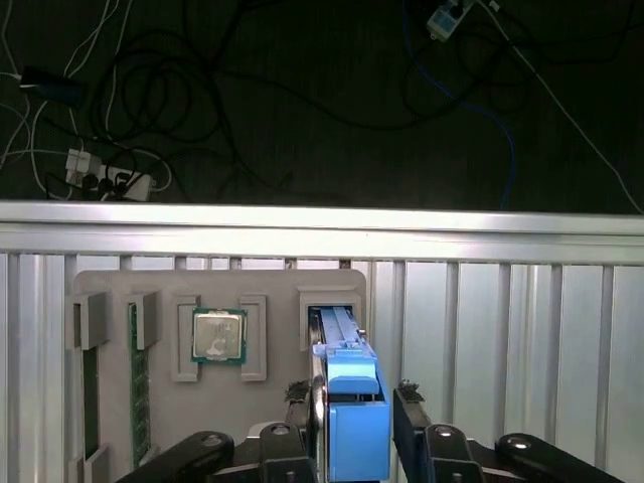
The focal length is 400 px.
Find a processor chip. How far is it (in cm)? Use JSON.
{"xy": [218, 335], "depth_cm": 26.7}
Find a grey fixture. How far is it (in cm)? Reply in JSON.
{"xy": [272, 287], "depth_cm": 27.9}
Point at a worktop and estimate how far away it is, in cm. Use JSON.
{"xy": [503, 342], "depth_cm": 29.3}
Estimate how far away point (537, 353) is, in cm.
29.4
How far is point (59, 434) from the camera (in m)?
0.284
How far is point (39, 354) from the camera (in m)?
0.281
